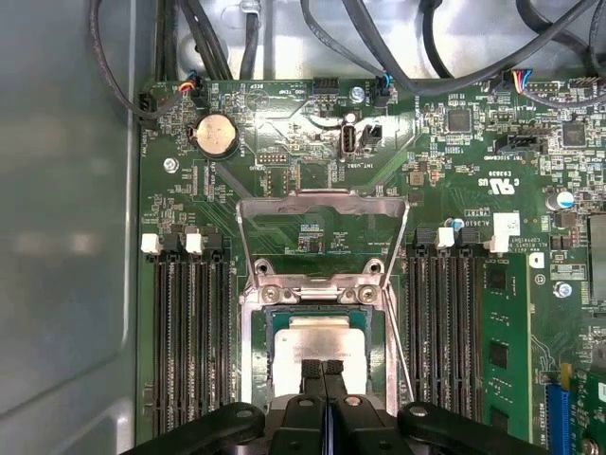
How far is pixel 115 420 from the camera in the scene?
0.568 ft

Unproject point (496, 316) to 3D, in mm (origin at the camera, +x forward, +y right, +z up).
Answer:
(167, 88, -38)

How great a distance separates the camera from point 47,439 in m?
0.13

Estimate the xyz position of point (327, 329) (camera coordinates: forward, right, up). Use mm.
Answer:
(177, 12, -46)

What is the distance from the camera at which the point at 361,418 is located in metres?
0.10

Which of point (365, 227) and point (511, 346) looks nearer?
point (511, 346)

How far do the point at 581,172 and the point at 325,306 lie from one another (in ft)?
0.48

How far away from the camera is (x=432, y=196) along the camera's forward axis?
0.19 metres

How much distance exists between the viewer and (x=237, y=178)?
18.9cm

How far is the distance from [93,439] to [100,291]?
6.1 cm

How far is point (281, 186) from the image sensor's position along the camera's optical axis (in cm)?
18.9

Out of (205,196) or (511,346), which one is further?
(205,196)

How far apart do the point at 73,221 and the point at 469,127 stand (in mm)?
184

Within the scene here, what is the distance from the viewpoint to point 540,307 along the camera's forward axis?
18.4 centimetres

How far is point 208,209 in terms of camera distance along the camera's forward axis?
0.619 ft

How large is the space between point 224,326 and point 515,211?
0.15 m

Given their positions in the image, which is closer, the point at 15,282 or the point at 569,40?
the point at 15,282

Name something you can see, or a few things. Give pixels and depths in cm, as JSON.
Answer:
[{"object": "cpu", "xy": [316, 337], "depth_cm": 17.6}]
